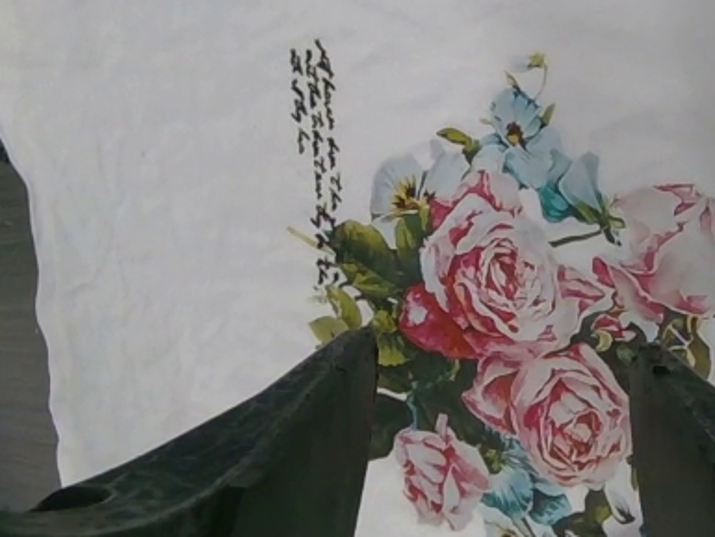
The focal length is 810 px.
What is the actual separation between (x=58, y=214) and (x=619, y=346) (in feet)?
1.200

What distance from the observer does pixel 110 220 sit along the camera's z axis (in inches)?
19.24

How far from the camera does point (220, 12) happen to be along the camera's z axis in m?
0.393

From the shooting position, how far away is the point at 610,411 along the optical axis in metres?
0.296

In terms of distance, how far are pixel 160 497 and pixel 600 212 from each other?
23.2cm

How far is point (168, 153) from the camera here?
44.1 cm

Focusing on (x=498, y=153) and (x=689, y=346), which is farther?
(x=498, y=153)

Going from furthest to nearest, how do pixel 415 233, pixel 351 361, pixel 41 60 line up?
1. pixel 41 60
2. pixel 415 233
3. pixel 351 361

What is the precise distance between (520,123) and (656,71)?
5.7 cm

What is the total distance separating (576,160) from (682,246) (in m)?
0.050

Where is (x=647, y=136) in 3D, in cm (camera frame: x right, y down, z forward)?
(9.9, -4.5, 26.3)

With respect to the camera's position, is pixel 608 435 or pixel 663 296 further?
pixel 608 435

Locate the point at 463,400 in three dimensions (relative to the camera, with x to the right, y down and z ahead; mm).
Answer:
(46, 56, 341)

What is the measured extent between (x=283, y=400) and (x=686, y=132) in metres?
0.197

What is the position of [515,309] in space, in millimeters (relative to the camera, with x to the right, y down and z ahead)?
(64, 16, 317)

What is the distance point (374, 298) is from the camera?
0.365m

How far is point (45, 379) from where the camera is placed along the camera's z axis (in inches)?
22.98

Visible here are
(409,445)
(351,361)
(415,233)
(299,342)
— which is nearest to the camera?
(351,361)

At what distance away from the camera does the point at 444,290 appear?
0.338 meters

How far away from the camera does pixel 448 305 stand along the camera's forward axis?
0.339 meters

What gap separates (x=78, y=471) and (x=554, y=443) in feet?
1.229

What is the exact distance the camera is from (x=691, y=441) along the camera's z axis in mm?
87

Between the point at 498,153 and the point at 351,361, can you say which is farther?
the point at 498,153
